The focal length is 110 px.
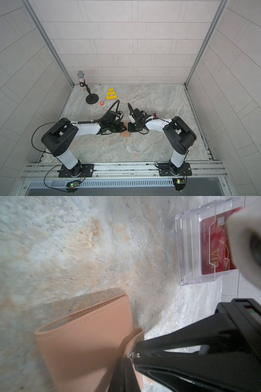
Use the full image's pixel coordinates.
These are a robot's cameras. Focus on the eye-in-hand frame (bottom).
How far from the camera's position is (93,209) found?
0.277 feet

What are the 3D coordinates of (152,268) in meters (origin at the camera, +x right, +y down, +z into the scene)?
(0.028, -0.030, 0.143)

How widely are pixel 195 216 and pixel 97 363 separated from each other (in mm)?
226

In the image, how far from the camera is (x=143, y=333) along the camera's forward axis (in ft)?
0.420

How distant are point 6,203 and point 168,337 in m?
0.136

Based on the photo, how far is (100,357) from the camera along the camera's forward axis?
0.085 m

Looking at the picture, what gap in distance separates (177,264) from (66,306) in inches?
7.07

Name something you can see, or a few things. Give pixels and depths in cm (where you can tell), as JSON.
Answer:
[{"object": "clear plastic box", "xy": [190, 252]}, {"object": "red credit card", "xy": [215, 246], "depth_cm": 18.2}]

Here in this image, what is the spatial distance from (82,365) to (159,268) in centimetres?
13.5

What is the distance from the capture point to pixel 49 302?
0.066 m

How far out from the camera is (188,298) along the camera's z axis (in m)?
0.236

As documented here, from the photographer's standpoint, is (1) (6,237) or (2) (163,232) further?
(2) (163,232)

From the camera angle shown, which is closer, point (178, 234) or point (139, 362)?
point (139, 362)

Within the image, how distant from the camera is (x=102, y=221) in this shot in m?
0.090

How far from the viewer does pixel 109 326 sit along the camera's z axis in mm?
91

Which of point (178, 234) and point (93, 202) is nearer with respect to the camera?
point (93, 202)

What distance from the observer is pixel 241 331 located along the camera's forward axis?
81mm

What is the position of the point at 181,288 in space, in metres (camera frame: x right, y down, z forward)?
(0.093, -0.008, 0.210)
